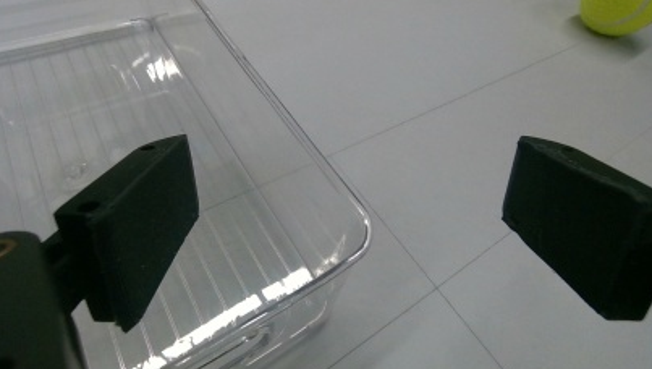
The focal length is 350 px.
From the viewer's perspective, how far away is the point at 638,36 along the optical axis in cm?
33.7

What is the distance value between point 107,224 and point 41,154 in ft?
0.541

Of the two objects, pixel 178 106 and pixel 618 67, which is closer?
pixel 178 106

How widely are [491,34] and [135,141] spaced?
0.294 m

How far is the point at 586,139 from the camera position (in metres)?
0.238

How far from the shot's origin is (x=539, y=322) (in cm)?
15.9

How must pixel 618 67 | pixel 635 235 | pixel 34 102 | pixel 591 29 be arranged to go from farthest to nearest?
pixel 591 29 → pixel 618 67 → pixel 34 102 → pixel 635 235

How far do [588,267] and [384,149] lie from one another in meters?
0.145

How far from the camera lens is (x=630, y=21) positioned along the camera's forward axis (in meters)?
0.296

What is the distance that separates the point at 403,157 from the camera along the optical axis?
20.7cm

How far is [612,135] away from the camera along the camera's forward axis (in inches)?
9.64

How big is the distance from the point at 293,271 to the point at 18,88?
201 mm

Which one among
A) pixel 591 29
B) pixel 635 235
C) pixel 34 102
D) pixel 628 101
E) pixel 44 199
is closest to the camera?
pixel 635 235

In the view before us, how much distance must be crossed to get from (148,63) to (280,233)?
0.157m

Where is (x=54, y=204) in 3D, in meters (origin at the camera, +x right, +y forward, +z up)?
(-0.129, 0.166, -0.010)

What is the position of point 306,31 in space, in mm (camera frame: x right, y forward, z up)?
(-15, 273, 119)

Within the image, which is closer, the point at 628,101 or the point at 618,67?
the point at 628,101

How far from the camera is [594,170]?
0.230 ft

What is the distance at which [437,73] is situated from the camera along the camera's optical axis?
261mm

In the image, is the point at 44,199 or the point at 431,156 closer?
the point at 44,199

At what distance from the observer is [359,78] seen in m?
0.246

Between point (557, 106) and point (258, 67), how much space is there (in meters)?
0.220

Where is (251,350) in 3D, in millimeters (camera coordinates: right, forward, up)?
(-29, 136, -64)
